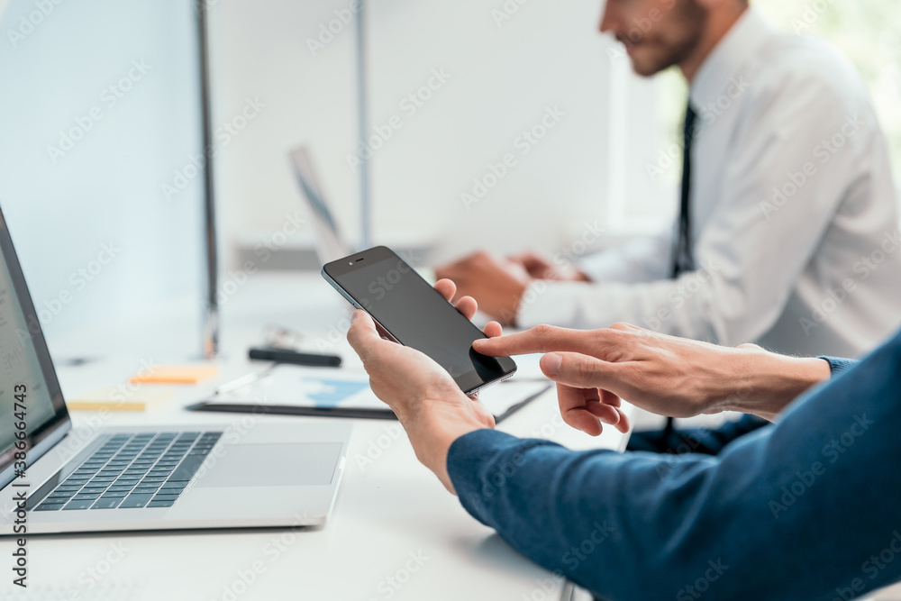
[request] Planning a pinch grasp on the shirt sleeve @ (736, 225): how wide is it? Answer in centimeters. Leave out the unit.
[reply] 19.2
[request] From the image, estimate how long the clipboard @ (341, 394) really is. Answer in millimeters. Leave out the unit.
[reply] 292
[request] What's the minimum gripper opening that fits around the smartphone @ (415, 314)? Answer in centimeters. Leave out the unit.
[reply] 6.7
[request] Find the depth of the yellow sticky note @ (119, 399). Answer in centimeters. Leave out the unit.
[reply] 84.2
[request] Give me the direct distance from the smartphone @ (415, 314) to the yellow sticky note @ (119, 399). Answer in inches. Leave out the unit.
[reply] 10.3
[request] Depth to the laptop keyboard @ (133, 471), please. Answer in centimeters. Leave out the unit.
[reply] 67.7
